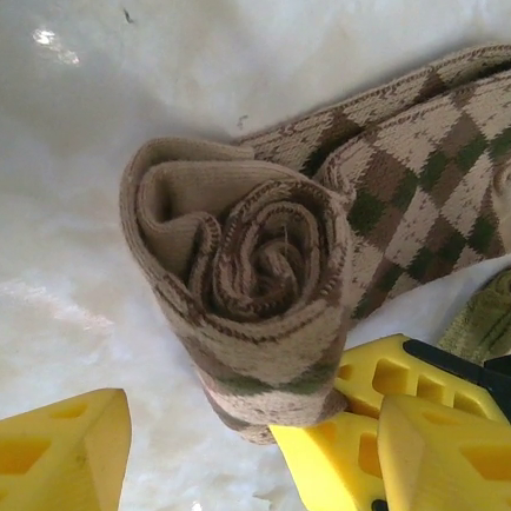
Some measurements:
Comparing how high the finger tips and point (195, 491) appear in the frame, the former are higher.
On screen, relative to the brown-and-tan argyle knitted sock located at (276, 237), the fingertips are lower.
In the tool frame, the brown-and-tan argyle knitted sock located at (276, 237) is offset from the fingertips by 4 mm right, 28 mm up and 25 mm forward.
